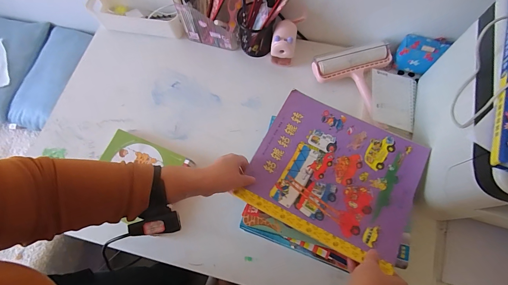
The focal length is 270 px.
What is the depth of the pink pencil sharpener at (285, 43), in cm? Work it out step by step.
Opposite edges: (299, 17), (284, 65)
Physical span ≈ 12.2 cm
Span in the image = √((299 − 284)² + (65 − 17)²) = 50 px
Distance = focal length × physical span / span in the image = 270 × 12.2 / 50 = 65.9 cm
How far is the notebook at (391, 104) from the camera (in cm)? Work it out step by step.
Opposite edges: (372, 69), (411, 132)
Physical span ≈ 17.2 cm
Span in the image = √((411 − 372)² + (132 − 69)²) = 74 px
Distance = focal length × physical span / span in the image = 270 × 17.2 / 74 = 62.8 cm
